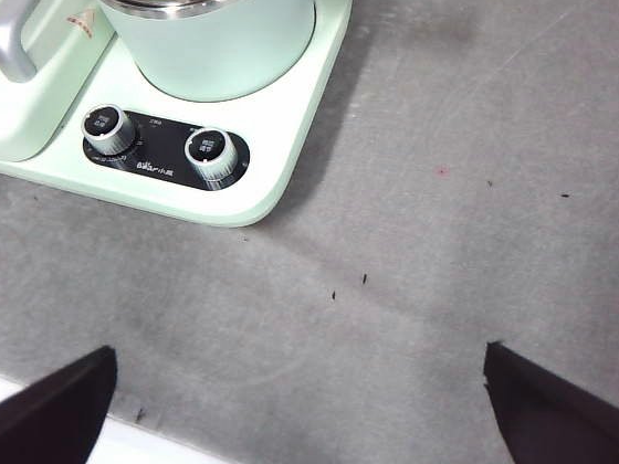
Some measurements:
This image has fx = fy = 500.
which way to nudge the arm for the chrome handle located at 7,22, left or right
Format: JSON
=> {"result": "left"}
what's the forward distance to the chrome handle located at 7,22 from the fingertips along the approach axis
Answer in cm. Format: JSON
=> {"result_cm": 28.2}
